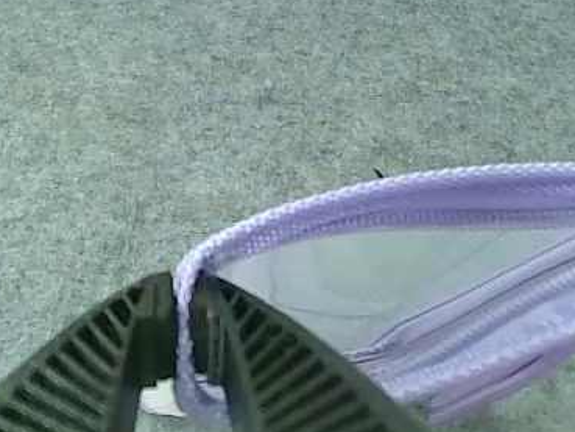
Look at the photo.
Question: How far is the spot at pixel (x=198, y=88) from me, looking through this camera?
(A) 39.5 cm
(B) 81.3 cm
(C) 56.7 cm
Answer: (A)

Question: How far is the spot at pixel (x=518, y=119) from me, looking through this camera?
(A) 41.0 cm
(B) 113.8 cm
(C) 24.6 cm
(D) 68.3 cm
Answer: (A)

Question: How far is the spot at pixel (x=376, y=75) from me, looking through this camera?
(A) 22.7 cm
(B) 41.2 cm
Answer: (B)

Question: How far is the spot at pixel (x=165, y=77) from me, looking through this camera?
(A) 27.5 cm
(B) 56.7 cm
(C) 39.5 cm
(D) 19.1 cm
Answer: (C)

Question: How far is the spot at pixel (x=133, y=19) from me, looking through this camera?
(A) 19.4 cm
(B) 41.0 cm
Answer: (B)

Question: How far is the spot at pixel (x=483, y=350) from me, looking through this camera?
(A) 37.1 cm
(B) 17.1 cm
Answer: (B)

